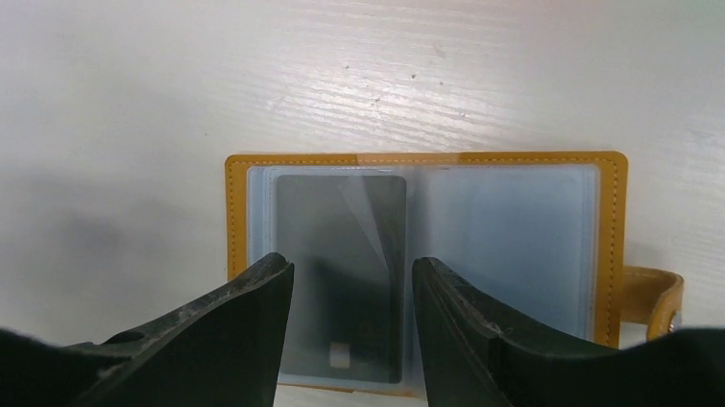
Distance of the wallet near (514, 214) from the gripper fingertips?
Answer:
Around 65 mm to the wallet near (514, 214).
